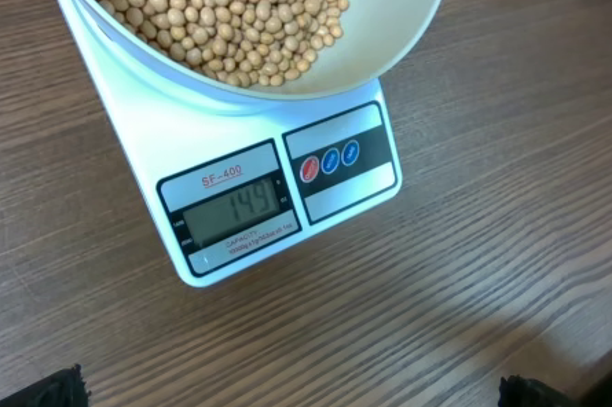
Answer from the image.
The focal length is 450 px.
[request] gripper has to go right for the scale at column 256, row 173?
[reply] no
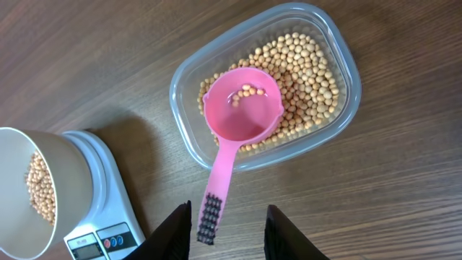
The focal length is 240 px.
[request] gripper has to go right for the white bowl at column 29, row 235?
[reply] no
